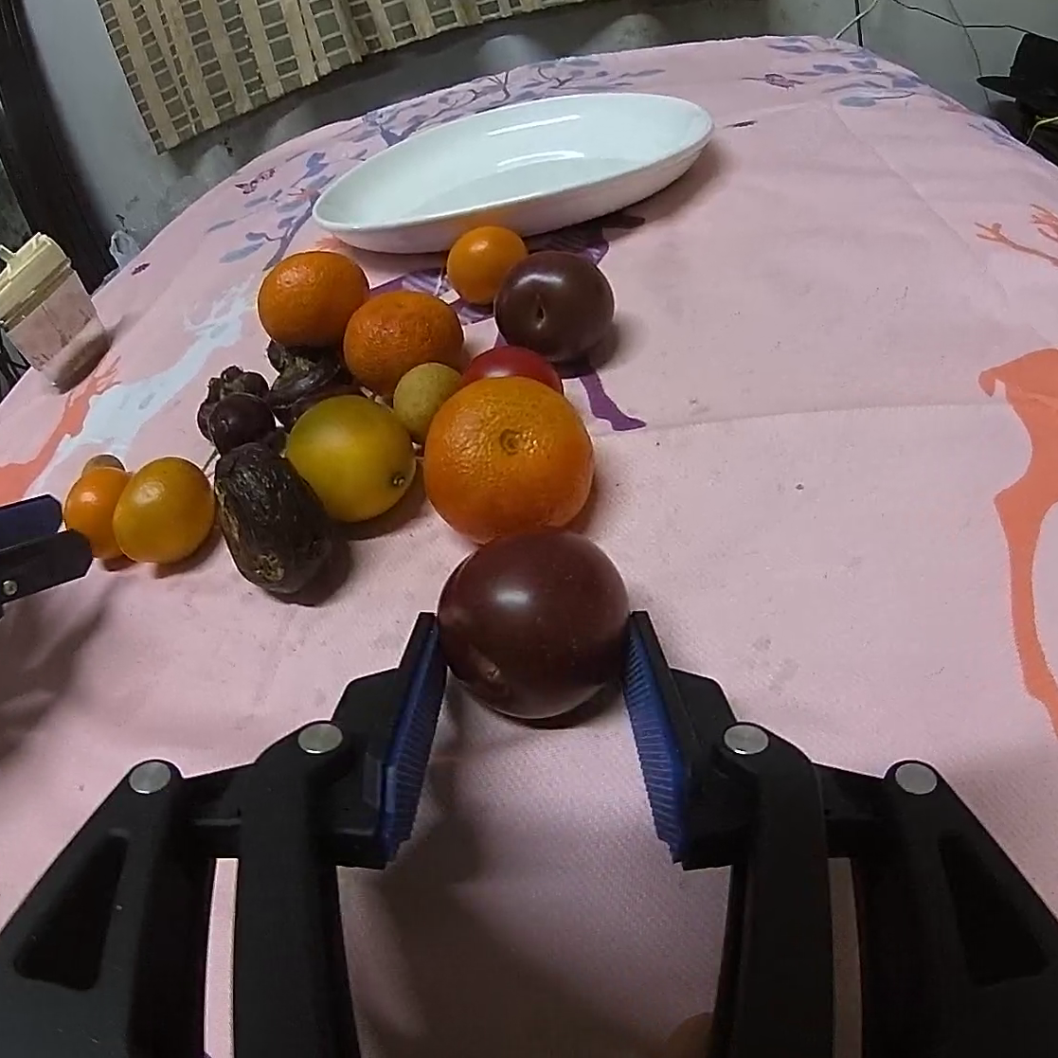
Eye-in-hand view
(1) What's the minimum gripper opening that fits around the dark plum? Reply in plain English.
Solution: Best guess: 3.5 centimeters.
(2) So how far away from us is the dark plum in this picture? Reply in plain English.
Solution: Roughly 9.9 centimeters from the viewpoint.
